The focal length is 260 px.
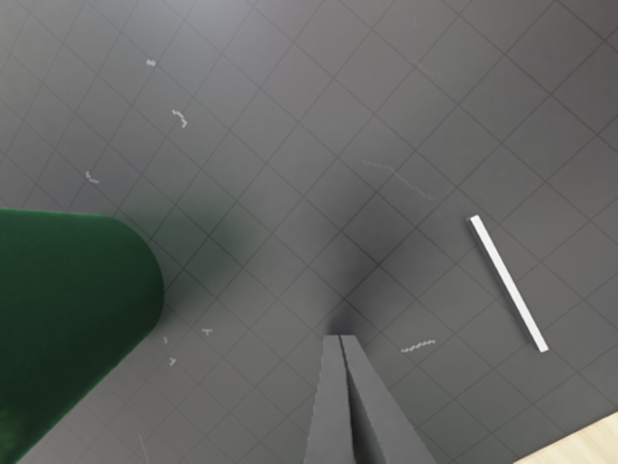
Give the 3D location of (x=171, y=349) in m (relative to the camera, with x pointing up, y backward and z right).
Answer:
(-0.048, -0.107, -0.056)

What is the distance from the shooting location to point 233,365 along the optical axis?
10.4 centimetres

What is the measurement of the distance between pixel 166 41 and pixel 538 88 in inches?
4.59

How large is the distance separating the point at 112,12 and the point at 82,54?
0.061 ft

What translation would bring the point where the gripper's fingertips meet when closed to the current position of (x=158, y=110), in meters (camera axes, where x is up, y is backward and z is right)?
(0.089, -0.001, -0.064)

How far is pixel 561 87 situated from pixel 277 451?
0.514ft

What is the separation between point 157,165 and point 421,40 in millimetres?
96

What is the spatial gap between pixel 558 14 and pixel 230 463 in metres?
0.190

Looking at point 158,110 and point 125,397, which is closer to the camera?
point 158,110

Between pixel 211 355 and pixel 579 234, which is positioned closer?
pixel 579 234

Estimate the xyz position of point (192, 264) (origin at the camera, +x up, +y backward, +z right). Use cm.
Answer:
(-1.2, -10.0, -4.4)

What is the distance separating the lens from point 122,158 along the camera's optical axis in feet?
0.323

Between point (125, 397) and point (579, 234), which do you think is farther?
point (125, 397)

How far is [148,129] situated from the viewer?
95 millimetres

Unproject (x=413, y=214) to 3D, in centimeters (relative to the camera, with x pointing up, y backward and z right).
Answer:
(0.6, -8.5, 3.4)

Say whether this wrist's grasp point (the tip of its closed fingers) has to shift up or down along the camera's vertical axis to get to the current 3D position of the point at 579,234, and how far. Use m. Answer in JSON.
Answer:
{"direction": "up", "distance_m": 0.045}

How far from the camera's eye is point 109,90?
0.313 feet

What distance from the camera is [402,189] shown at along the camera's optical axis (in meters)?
0.084

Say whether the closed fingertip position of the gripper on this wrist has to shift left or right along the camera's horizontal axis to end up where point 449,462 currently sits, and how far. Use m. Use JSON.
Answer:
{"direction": "right", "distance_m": 0.040}

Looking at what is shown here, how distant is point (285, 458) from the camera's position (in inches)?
4.18

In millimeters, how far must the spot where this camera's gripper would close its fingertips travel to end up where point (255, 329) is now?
33

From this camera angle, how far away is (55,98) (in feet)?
0.326

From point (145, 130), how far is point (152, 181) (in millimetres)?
18

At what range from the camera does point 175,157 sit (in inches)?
3.75

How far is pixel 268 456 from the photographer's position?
10.7 centimetres
